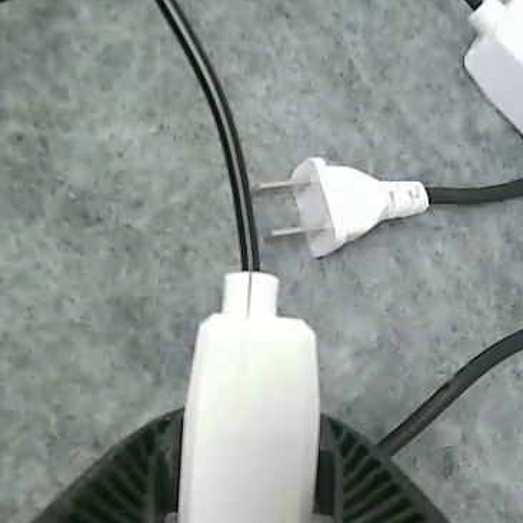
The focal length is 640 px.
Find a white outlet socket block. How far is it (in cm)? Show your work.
Location: (247, 487)
Edge pixels: (181, 448), (317, 457)
Size in pixels = sqrt((317 - 181)**2 + (457 - 448)**2) = 136 px
Real size ~ 2.4 cm
Depth = focal length * real size / size in pixels = 640 * 2.4 / 136 = 11.3 cm
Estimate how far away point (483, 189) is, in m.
0.205
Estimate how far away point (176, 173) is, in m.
0.159
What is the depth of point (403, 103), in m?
0.203
